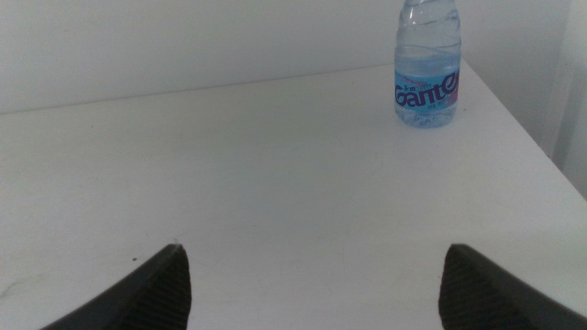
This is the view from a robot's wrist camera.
[INFO] fingertips → the bottle at 428,31: 0.351 m
